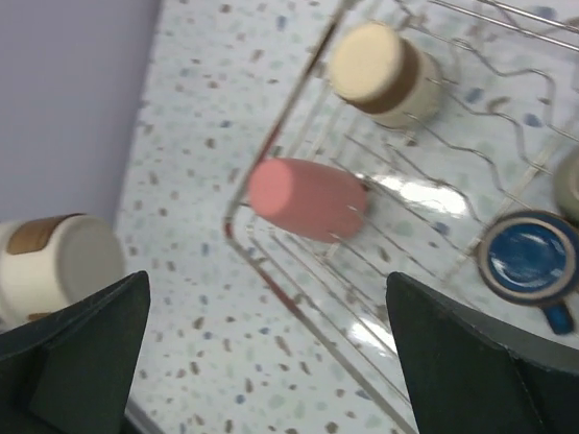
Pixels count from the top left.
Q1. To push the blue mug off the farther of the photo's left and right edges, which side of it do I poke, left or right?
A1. right

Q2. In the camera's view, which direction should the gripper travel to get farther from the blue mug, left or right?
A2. left

